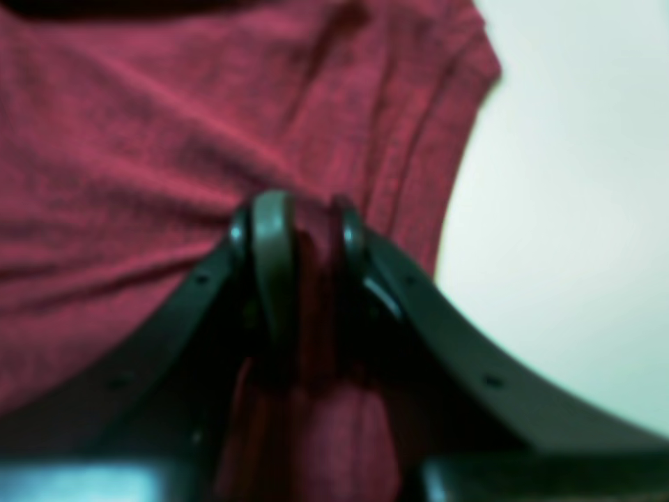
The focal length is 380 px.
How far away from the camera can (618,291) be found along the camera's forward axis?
123mm

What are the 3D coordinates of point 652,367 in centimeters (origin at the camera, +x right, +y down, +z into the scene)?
(9.4, 3.5, 11.9)

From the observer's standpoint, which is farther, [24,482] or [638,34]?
[638,34]

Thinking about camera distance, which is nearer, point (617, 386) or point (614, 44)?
point (617, 386)

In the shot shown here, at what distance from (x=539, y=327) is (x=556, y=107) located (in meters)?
0.08

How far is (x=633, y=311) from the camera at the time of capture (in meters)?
0.12

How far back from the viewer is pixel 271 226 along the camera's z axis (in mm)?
87

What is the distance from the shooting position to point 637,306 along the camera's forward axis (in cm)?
12.4

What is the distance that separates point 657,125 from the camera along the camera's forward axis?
0.15 metres

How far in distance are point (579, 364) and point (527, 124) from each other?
78 millimetres

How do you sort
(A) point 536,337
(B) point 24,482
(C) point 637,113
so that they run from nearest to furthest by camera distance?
(B) point 24,482, (A) point 536,337, (C) point 637,113

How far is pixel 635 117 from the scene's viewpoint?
146 millimetres

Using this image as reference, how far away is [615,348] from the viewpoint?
11.8cm

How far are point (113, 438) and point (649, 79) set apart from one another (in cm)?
20.4

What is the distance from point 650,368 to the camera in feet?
0.39

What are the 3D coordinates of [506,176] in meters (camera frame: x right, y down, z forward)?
(0.054, -0.024, 0.126)

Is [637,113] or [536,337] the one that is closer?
[536,337]

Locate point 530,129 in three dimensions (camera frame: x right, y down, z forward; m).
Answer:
(0.066, -0.041, 0.133)

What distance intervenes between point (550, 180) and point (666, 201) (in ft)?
0.15

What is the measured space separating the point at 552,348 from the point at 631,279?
0.04 metres

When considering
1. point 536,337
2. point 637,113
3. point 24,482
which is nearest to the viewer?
point 24,482

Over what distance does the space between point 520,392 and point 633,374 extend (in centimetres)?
8.7

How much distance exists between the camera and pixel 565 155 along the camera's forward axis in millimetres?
133
